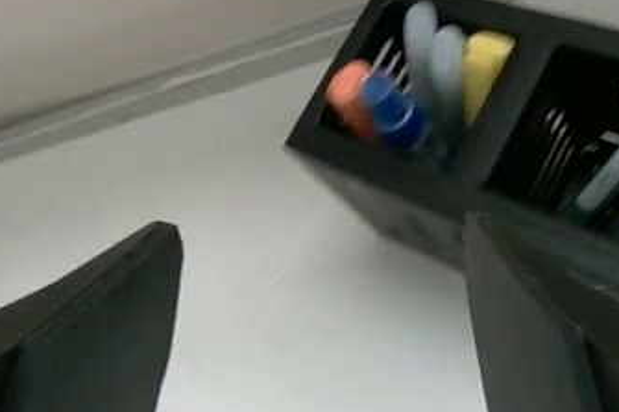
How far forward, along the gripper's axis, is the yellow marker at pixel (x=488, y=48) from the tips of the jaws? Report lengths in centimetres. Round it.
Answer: 16 centimetres
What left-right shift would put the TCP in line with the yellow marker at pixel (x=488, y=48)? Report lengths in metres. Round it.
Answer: 0.07 metres to the right
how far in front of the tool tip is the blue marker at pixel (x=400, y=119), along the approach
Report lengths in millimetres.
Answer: 138 millimetres
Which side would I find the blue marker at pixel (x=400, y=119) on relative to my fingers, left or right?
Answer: Right
